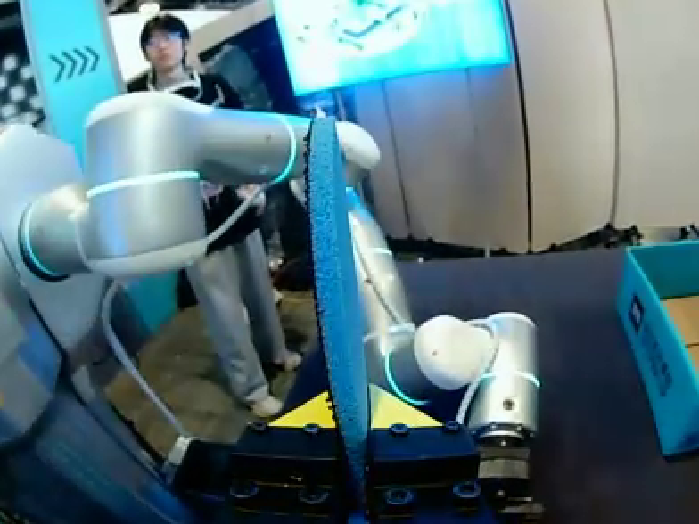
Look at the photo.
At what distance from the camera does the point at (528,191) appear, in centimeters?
185.6 centimeters
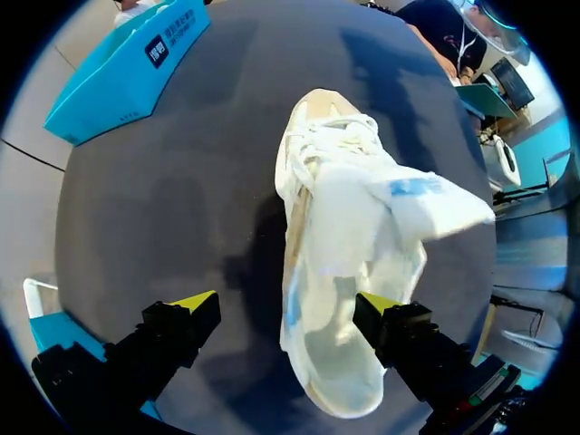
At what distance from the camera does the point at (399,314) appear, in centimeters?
6.4 centimeters
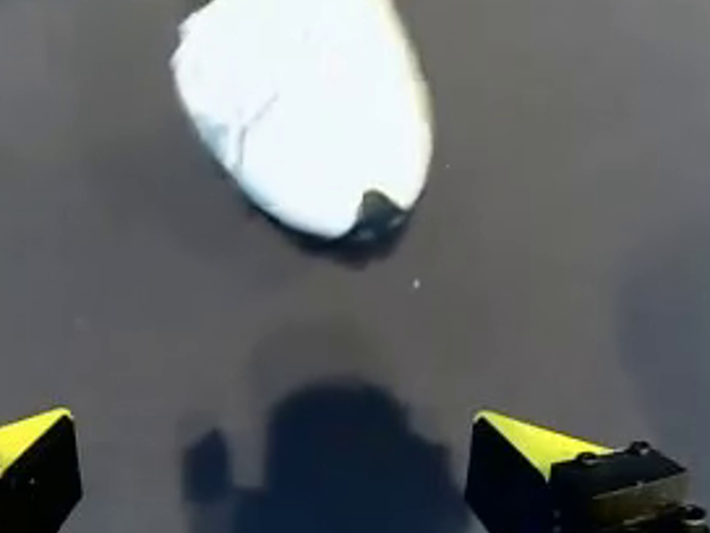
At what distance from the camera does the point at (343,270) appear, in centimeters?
27.2 centimeters
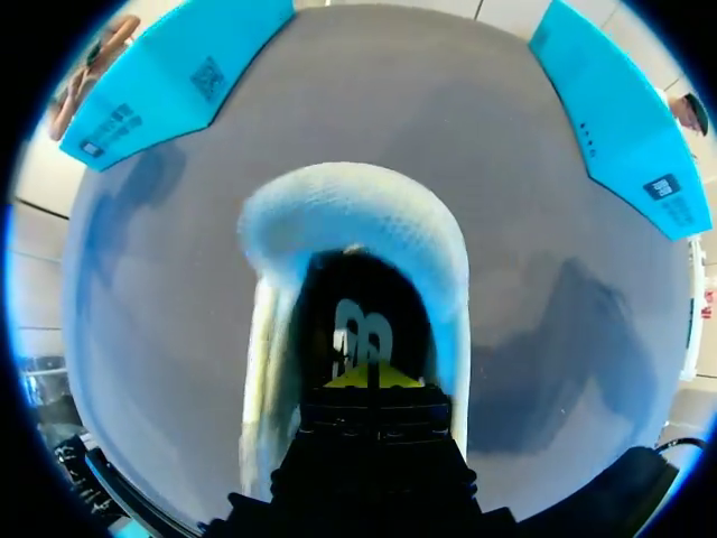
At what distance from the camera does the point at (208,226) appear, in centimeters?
15.3 centimeters
